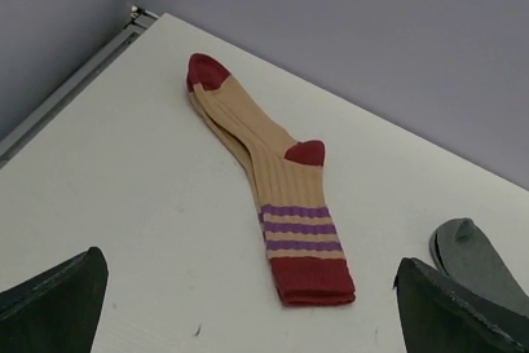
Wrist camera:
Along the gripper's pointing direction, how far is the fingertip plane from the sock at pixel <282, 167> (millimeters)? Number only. 293
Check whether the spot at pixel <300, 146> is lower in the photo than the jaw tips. no
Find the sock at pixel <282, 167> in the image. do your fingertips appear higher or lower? lower
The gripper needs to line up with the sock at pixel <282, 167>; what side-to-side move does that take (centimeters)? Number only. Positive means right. 1.4
